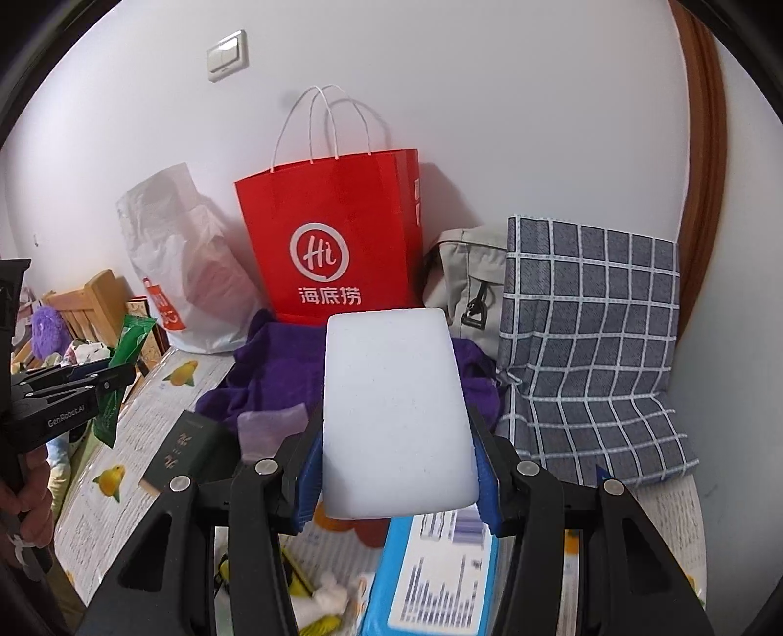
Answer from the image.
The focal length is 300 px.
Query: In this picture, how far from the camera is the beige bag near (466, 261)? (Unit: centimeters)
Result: 36.3 centimeters.
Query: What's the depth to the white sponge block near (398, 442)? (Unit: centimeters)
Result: 8.9 centimeters.
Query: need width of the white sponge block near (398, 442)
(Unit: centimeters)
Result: 4.8 centimeters.
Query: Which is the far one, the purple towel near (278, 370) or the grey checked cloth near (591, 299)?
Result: The purple towel.
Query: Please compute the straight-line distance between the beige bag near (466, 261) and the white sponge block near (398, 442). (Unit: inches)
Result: 12.3 inches.
